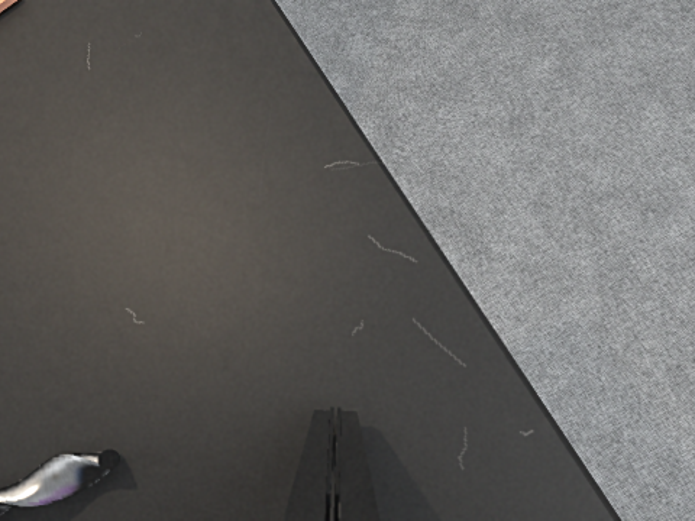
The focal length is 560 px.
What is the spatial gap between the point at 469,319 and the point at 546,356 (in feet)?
3.128

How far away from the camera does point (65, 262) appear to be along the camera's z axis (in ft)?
0.597

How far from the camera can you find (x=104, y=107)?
20.1 centimetres

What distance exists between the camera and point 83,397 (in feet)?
0.544

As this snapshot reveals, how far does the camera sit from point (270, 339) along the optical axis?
0.163m

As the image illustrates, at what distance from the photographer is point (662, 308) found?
103.6cm

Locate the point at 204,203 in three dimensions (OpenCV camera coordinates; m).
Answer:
(-0.046, -0.018, 0.182)

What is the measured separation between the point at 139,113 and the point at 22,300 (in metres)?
0.074

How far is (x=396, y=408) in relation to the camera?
0.498 feet

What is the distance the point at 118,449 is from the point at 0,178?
0.108 metres

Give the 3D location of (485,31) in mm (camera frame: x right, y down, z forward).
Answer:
(315, -523, 1294)

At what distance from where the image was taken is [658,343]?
101.7 centimetres

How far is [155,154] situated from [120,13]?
67mm

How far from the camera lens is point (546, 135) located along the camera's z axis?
118.5cm

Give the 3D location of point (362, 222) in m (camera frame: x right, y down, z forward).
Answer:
(0.005, -0.012, 0.171)

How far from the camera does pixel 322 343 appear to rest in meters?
0.161
